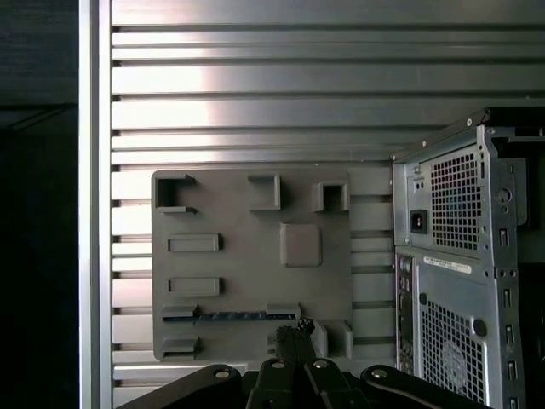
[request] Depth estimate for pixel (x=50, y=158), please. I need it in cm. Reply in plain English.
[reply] The range from the camera to pixel (x=50, y=158) is 119.5 cm.
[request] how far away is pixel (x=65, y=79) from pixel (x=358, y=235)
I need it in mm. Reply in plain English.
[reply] Pixel (x=358, y=235) and pixel (x=65, y=79) are 1278 mm apart.
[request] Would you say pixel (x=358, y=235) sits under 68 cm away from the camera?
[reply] Yes
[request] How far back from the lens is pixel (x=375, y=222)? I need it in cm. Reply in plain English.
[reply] Pixel (x=375, y=222) appears at a camera distance of 38.0 cm.
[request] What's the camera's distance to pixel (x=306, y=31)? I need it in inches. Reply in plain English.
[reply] From the viewpoint of this photo, pixel (x=306, y=31) is 15.2 in away.
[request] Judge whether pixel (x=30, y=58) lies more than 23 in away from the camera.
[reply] Yes
